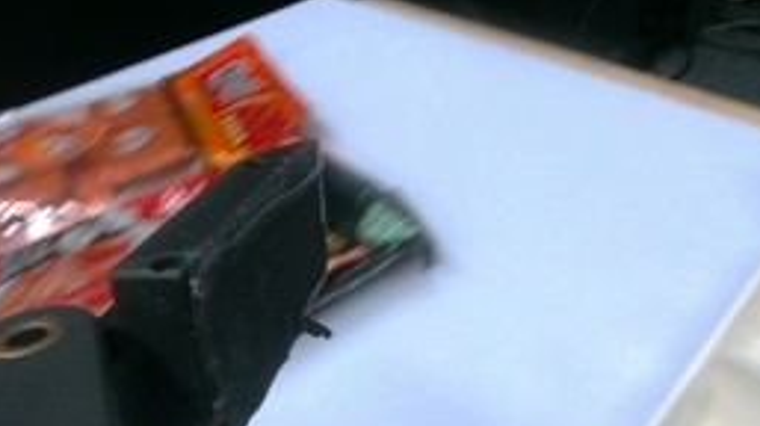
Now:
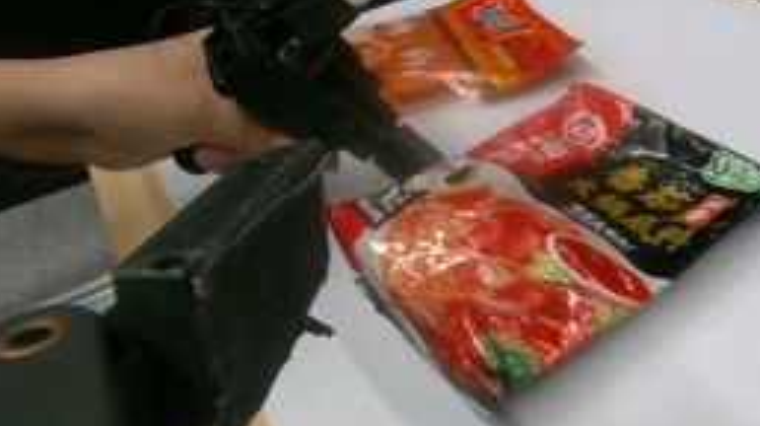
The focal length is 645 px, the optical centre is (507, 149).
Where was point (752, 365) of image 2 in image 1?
out of view
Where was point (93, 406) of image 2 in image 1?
on the gripper
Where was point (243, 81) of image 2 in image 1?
out of view
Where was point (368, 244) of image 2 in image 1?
hidden
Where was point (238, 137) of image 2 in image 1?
out of view
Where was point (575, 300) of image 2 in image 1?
hidden
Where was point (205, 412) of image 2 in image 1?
on the gripper
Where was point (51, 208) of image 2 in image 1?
out of view
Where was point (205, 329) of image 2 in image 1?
on the gripper
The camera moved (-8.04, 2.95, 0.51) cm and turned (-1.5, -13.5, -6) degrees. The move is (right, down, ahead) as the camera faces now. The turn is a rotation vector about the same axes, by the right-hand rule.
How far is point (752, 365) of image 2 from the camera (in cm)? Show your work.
Same point in image 1: out of view, so can't triangulate
Depth by eye ≈ 26.7 cm
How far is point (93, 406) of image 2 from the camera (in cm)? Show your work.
Same point in image 1: it moves with the camera, so can't triangulate
Depth by eye ≈ 5.1 cm
